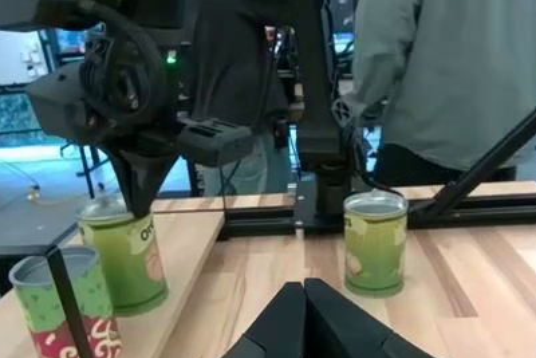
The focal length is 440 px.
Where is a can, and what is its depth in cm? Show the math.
Location: (377, 209)
Opposite edges: (375, 191), (375, 295)
Apparent size = 295 − 191 = 104 px
Actual size ≈ 11.6 cm
Distance from the camera = focal length × actual size ÷ apparent size = 440 × 11.6 ÷ 104 = 49.1 cm
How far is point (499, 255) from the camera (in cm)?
53.8
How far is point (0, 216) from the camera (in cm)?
321.0
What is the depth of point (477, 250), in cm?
55.7
